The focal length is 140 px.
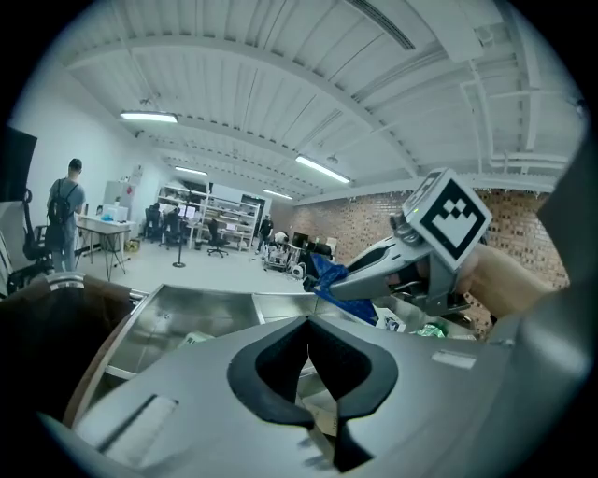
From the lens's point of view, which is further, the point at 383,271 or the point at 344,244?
the point at 344,244

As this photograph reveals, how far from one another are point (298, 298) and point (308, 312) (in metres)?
0.07

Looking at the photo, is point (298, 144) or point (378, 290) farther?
point (298, 144)

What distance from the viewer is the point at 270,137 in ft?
7.48

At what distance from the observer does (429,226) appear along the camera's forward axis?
0.09m

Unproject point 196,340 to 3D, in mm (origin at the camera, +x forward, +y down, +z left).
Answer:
(179, 174, 180)

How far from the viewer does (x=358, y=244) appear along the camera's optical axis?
2.86 meters

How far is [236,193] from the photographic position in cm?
429.2

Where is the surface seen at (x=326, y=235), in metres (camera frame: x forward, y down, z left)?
(3.727, -0.108, -0.694)

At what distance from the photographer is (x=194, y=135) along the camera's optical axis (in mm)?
2268

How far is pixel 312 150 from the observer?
97.02 inches

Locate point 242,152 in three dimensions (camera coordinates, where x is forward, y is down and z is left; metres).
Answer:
(2.984, -2.140, 1.423)

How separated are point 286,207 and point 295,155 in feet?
7.77

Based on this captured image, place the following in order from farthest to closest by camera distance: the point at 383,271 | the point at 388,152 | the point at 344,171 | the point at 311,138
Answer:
1. the point at 344,171
2. the point at 311,138
3. the point at 388,152
4. the point at 383,271

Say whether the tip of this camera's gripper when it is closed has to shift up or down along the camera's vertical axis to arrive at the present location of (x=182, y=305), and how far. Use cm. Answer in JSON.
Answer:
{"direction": "down", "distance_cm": 8.9}

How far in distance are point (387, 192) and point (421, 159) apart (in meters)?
0.91

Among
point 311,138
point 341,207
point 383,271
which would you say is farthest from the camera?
point 341,207

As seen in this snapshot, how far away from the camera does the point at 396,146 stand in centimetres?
156.1

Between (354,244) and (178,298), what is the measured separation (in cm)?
306.4

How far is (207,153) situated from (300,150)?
8.194 feet

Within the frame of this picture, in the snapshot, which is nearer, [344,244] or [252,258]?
[344,244]

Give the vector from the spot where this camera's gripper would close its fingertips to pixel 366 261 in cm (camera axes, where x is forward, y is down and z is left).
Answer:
(8.8, -2.0, -9.1)

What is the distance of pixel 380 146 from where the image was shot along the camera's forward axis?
177.1 centimetres

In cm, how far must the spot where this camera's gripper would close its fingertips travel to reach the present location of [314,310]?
34.0

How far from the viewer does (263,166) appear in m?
3.61

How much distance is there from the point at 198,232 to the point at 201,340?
4920 millimetres

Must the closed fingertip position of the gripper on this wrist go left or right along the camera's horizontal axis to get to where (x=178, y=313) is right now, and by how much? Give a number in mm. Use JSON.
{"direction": "left", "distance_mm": 272}
